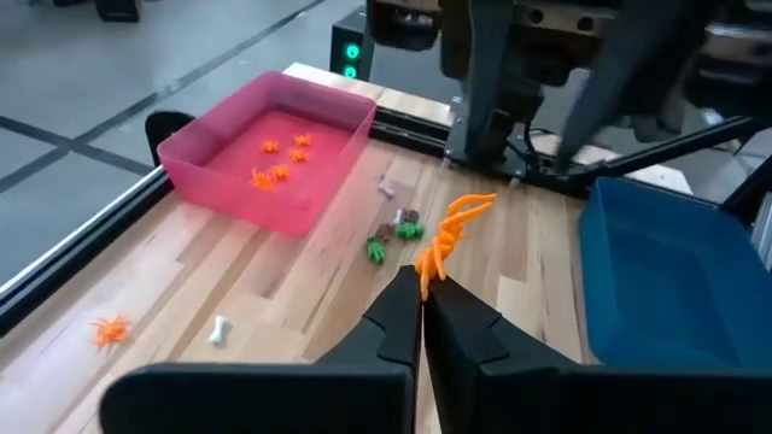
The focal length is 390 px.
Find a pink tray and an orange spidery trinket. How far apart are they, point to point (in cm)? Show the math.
Pink tray: pixel (282, 107), depth: about 63.0 cm
Orange spidery trinket: pixel (430, 263), depth: about 10.2 cm
Gap in the image plane: about 26.4 cm
Depth gap = 63.0 - 10.2 = 52.8 cm
Straight-line distance = sqrt(gap in the image plane^2 + depth gap^2) = sqrt(26.4^2 + 52.8^2) = 59.0 cm
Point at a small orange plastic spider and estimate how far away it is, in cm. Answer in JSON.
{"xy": [298, 156], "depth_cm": 55.9}
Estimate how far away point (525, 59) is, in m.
0.190
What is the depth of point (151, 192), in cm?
45.3
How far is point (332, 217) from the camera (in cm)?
48.6
